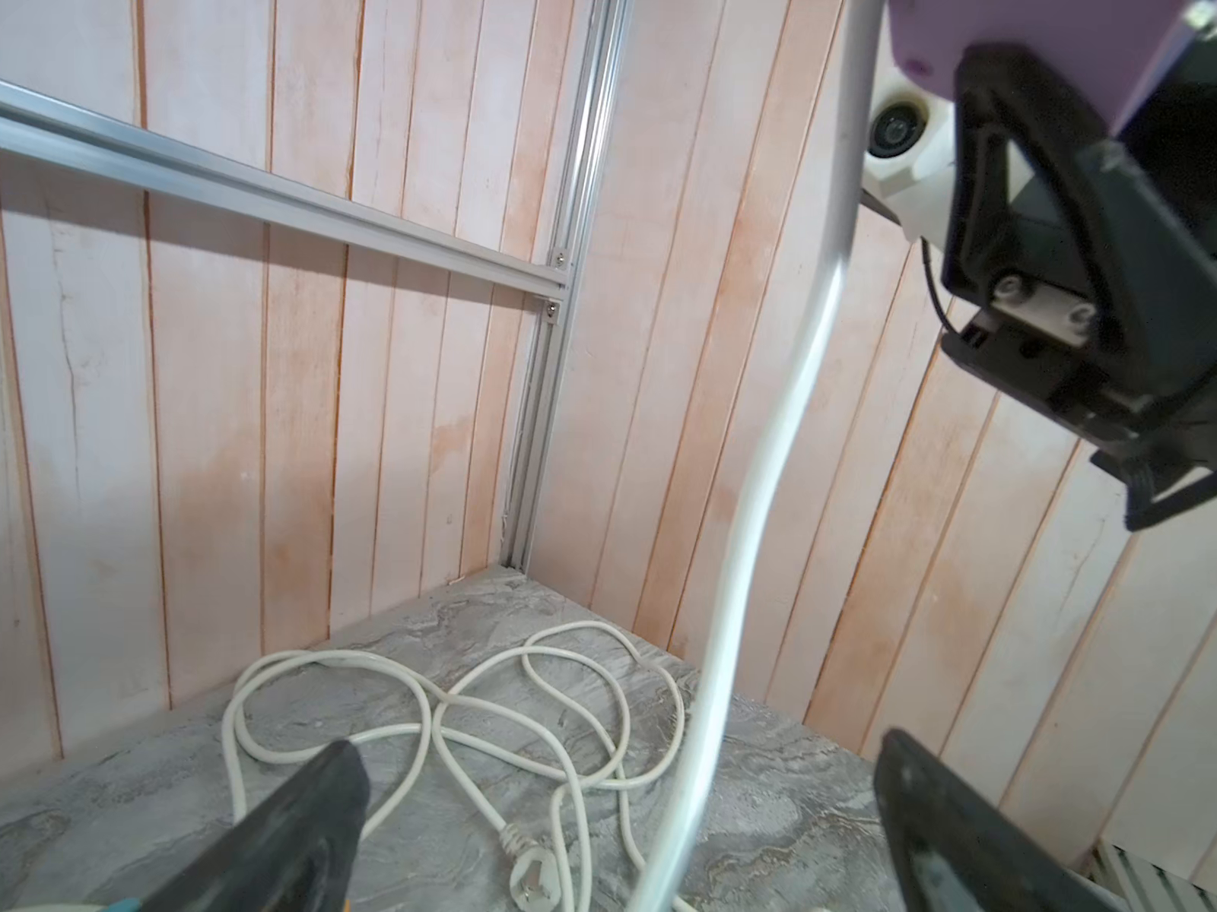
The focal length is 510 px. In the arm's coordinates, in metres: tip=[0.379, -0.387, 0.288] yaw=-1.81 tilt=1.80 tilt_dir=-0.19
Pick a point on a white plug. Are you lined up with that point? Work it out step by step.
White plug: pixel (536, 875)
Where the gripper would land if lowered straight down: below the image
Gap right in the image: about -0.009 m
Gap up in the image: about 0.179 m
Image right, in the arm's axes = (cos(yaw), sin(yaw)) = (cos(-1.81), sin(-1.81)) = (-0.237, -0.972)
Image up, in the arm's axes = (-sin(yaw), cos(yaw)) = (0.972, -0.237)
Move = gap right * image right + gap up * image up = -0.009 * (-0.237, -0.972) + 0.179 * (0.972, -0.237) = (0.176, -0.034) m
Goal = tip + move = (0.379, -0.387) + (0.176, -0.034) = (0.555, -0.421) m
Length of the move = sqrt(0.176^2 + (-0.034)^2) = 0.179 m
Lined up (within 0.02 m)? 0.179 >= 0.02, so no
